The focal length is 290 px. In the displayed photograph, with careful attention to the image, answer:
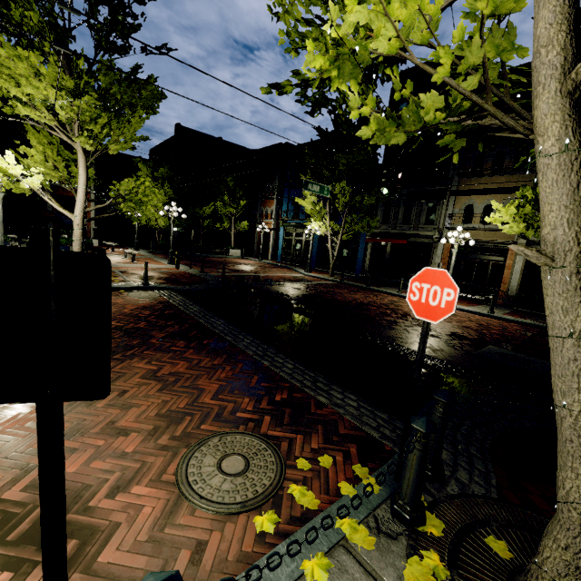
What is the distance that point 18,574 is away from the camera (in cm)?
185

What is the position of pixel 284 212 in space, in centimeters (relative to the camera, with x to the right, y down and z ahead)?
(-57, -753, 2819)

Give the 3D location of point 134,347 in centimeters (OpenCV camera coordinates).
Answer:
(-293, 107, 546)

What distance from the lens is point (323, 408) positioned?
4078mm

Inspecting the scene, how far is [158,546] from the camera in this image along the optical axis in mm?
2092

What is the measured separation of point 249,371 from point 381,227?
1909 centimetres

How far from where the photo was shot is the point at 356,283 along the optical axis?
18.1 metres

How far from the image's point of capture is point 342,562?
1.98 m

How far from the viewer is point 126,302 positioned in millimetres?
8484

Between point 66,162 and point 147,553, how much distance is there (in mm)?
11940

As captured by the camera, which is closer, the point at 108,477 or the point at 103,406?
the point at 108,477

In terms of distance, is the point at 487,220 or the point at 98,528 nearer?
the point at 98,528

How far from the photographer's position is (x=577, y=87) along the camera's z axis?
4.91 feet

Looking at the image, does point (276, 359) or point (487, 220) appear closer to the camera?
point (276, 359)

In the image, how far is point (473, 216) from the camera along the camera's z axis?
1577 cm

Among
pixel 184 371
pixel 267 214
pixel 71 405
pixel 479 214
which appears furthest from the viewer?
pixel 267 214

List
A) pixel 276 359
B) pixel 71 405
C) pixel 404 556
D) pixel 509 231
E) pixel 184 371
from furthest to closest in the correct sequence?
pixel 509 231 > pixel 276 359 > pixel 184 371 > pixel 71 405 > pixel 404 556

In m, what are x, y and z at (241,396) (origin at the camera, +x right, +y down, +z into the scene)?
(-0.70, 1.52, 4.18)

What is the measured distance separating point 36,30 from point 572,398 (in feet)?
38.7

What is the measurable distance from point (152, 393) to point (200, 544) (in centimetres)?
228

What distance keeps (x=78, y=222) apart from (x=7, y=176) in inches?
79.1

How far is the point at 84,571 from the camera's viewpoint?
1899mm

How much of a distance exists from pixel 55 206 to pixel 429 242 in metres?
18.9
